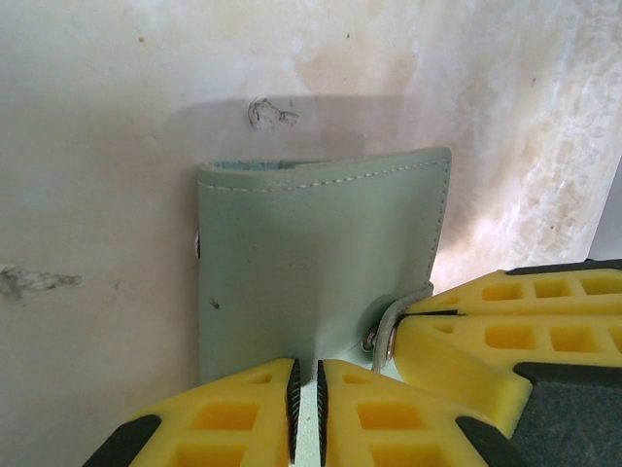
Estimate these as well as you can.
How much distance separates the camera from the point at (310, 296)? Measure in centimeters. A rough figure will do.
9 cm
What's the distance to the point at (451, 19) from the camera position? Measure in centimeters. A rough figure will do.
12 cm
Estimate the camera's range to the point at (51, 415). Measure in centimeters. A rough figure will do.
7 cm
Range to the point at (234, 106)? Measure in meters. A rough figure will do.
0.08 m
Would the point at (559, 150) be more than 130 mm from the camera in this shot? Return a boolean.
true
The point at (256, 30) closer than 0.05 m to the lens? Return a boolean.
false
